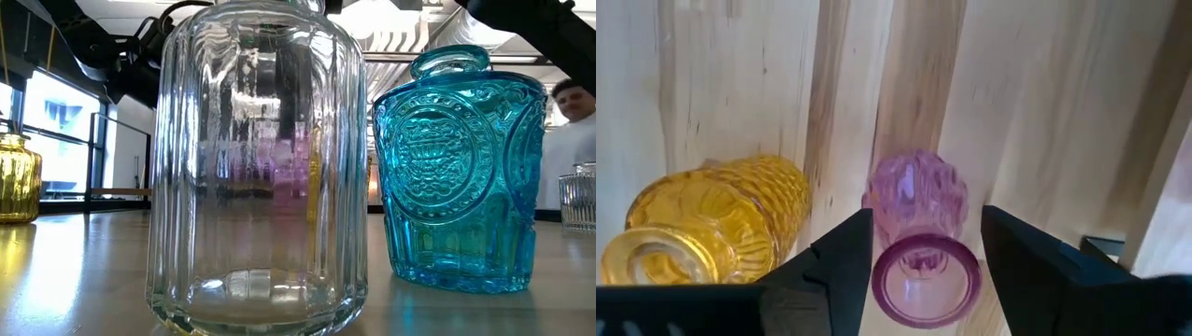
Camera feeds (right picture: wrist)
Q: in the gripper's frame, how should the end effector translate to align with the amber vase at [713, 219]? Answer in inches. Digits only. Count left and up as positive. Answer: +3.5, -0.4
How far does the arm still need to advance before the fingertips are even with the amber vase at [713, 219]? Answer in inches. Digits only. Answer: 0.6
